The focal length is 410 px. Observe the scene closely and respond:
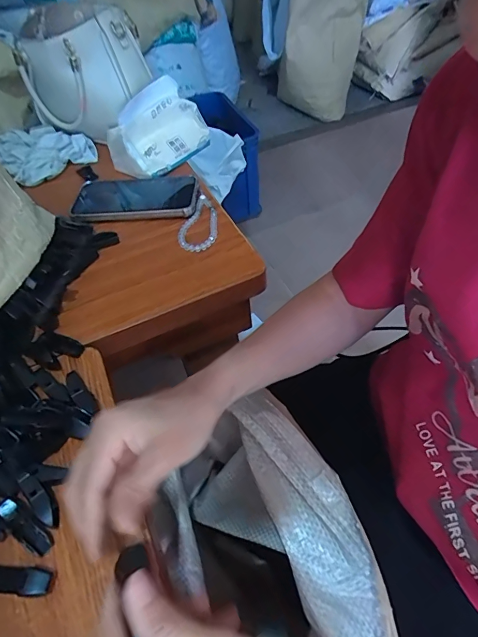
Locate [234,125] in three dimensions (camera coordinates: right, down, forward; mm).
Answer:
(-16, -701, 1478)

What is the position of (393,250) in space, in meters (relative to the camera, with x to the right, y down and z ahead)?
(0.117, -0.051, 0.307)

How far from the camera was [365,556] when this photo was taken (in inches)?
12.57

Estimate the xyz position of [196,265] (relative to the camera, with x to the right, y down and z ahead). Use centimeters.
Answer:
(-4.9, -6.2, 47.3)

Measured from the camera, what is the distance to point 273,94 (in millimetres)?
1956

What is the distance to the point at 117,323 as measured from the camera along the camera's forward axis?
42.8cm

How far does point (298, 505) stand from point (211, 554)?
0.31 metres

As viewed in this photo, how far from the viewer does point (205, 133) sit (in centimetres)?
62.9

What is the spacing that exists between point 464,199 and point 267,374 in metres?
0.19

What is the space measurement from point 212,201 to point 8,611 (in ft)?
1.52

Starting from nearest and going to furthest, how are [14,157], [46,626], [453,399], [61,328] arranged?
[46,626]
[453,399]
[61,328]
[14,157]

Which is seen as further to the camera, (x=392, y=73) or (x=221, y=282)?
(x=392, y=73)

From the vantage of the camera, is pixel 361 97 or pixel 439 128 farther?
pixel 361 97

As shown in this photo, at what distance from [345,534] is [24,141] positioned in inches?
26.87

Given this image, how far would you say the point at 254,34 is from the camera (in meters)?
2.15

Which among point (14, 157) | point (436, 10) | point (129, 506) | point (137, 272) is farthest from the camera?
point (436, 10)

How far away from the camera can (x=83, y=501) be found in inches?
9.67

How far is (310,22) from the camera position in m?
1.51

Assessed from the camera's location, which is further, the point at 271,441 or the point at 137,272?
the point at 137,272

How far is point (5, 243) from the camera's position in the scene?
15.58 inches

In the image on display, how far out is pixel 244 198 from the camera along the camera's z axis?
4.474 feet

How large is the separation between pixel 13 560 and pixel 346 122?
1.90m

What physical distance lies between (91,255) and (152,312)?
125 mm
